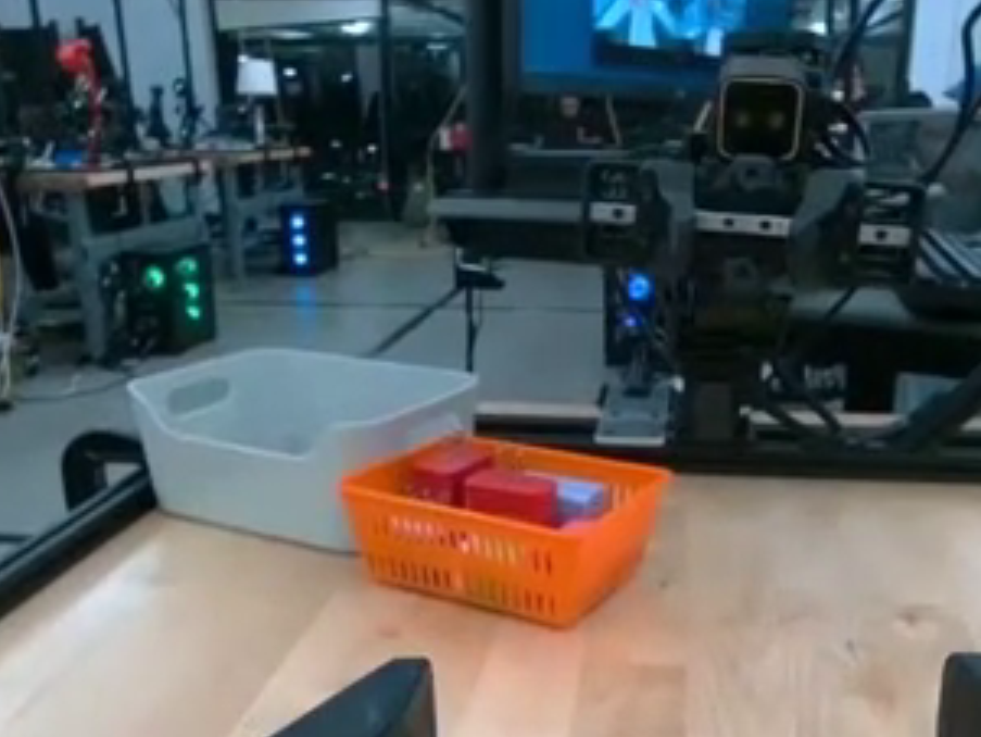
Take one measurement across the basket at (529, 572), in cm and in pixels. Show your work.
Physical size ≈ 16.1 cm
Opposite edges: (345, 498), (643, 554)
Size in pixels = √((643 − 345)² + (554 − 498)²) = 303 px
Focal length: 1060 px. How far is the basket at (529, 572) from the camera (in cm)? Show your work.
Distance = focal length × physical size ÷ size in pixels = 1060 × 16.1 ÷ 303 = 56.3 cm
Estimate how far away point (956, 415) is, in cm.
72.2
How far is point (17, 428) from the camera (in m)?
3.75
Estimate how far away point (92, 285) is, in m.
4.41
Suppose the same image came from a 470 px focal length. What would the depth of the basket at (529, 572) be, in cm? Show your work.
Distance = focal length × physical size ÷ size in pixels = 470 × 16.1 ÷ 303 = 25.0 cm
